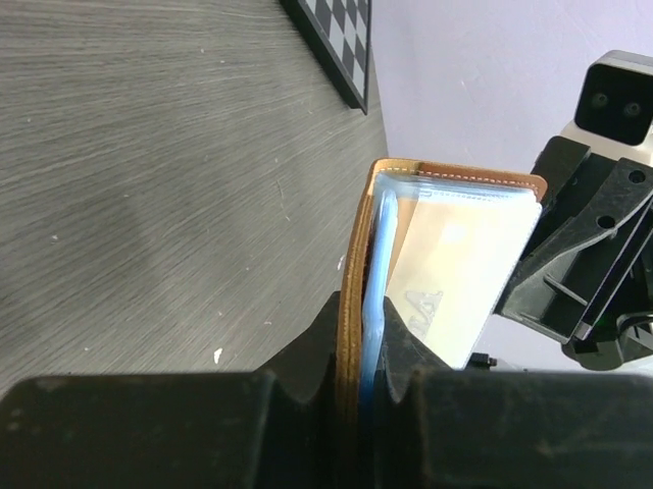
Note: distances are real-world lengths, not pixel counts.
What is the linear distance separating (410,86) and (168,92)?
509 mm

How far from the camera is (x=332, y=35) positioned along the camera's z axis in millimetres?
461

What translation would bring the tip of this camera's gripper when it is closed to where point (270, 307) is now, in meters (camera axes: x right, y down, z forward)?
(-0.054, 0.032, 0.215)

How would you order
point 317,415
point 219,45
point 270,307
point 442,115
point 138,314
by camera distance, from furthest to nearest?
point 442,115
point 270,307
point 219,45
point 138,314
point 317,415

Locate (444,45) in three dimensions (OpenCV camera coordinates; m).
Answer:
(0.180, -0.304, 0.655)

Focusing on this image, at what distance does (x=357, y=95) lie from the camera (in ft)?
1.745

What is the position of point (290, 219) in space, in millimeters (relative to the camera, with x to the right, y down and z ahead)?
(-31, -22, 401)

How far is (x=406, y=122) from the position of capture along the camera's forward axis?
72.0 centimetres

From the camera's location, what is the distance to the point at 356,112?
0.586 m

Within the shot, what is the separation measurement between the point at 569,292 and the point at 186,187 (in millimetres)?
227

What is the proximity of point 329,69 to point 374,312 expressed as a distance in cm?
43.7

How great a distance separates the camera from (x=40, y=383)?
36 millimetres

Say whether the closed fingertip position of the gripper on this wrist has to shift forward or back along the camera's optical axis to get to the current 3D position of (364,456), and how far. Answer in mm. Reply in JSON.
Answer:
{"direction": "back", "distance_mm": 66}

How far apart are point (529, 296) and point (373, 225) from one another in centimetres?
10.9

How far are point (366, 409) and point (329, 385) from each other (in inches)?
0.48

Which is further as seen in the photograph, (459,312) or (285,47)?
(285,47)

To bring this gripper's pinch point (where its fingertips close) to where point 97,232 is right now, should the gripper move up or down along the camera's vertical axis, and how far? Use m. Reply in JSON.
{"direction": "up", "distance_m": 0.024}

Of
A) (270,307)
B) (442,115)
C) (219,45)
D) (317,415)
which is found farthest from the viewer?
(442,115)

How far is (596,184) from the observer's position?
0.226 metres

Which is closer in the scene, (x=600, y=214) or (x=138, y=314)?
(x=600, y=214)

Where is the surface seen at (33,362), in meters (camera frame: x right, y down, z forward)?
(-0.120, 0.049, 0.191)

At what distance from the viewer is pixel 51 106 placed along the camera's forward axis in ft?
0.669

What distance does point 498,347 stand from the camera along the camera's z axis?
0.838 meters

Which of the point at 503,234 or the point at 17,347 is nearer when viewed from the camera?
the point at 503,234

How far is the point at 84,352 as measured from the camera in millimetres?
211

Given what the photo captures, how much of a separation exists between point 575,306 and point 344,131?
38.1cm

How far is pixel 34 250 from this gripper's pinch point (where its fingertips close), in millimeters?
140
